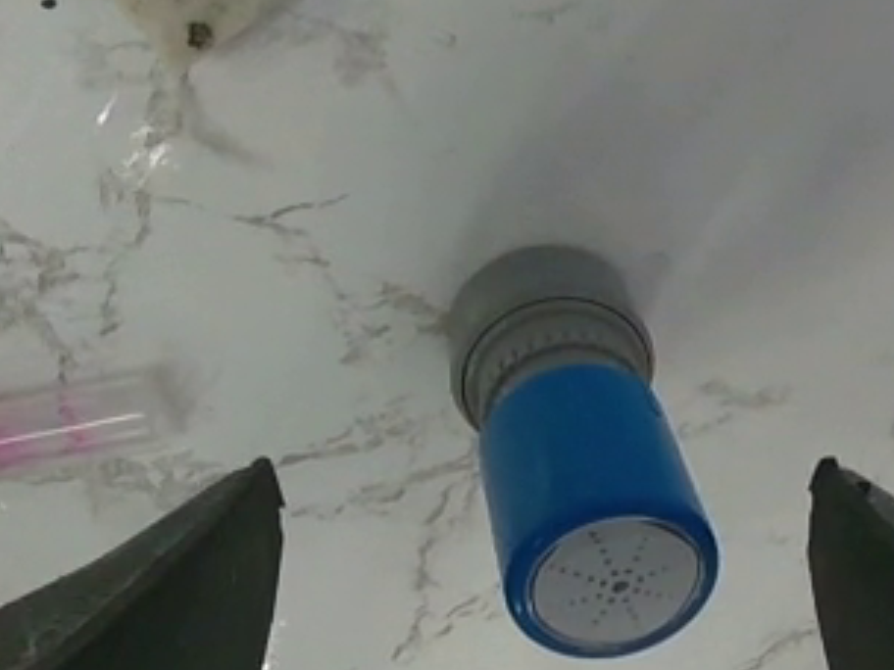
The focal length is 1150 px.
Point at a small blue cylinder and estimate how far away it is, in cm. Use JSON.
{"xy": [598, 518], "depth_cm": 13.7}
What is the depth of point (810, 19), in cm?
17.5
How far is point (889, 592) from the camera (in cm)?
11.5
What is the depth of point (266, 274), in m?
0.18
